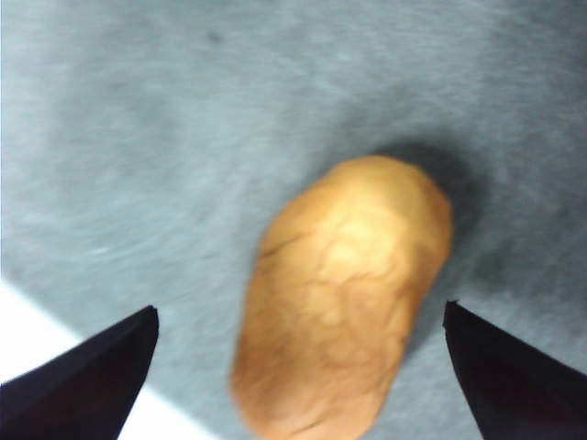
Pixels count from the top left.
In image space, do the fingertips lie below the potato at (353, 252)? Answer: yes
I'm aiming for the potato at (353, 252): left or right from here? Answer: right
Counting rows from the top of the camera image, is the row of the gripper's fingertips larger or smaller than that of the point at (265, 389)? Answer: smaller
